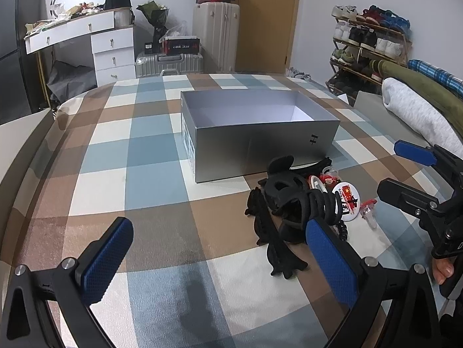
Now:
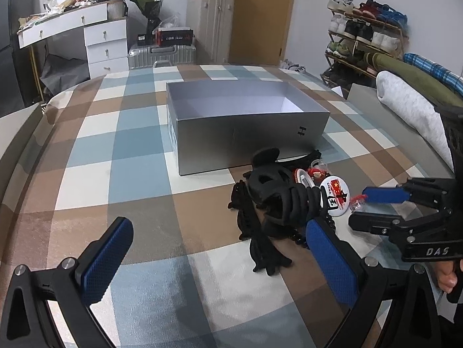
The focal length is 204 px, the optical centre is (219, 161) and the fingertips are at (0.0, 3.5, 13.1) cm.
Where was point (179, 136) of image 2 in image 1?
[197, 144]
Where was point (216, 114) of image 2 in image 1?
[231, 123]
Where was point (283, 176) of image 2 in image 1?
[297, 183]
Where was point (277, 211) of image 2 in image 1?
[293, 216]
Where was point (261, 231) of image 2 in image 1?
[278, 236]
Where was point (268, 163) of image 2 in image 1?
[282, 170]
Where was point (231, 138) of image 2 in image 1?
[247, 146]
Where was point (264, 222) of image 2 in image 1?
[281, 227]
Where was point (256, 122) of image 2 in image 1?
[269, 130]
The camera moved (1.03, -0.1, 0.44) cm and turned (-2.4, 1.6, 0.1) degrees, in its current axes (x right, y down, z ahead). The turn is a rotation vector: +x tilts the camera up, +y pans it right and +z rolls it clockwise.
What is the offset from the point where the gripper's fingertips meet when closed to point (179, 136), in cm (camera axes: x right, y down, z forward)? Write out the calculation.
Same point in image 1: (197, 144)
Lens distortion: too large to triangulate
Depth by eye ≈ 17.1 cm
Right of the camera = (x - centre x) × depth / focal length = (179 - 219) × 17.1 / 204 = -3.4 cm
Down from the camera = (y - centre y) × depth / focal length = (136 - 161) × 17.1 / 204 = -2.1 cm
From the fingertips = (right, down, depth) - fingertips = (-3.4, -2.1, 17.1) - (0.0, 3.5, 13.1) = (-3.4, -5.6, 4.0) cm
Between the fingers? no
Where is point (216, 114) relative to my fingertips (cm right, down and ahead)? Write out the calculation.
Same point in image 1: (231, 123)
Lens distortion: small
Corrected for the turn = (231, 123) rotated by (2.4, -1.6, -0.1) degrees = (225, 114)
Parallax in x = 225 - 216 = 9 px, too small to triangulate
Depth by eye ≈ 27.5 cm
Right of the camera ≈ -0.3 cm
Down from the camera ≈ -6.5 cm
From the fingertips = (right, down, depth) - fingertips = (-0.3, -6.5, 27.5) - (0.0, 3.5, 13.1) = (-0.3, -10.0, 14.4) cm
Between the fingers? no
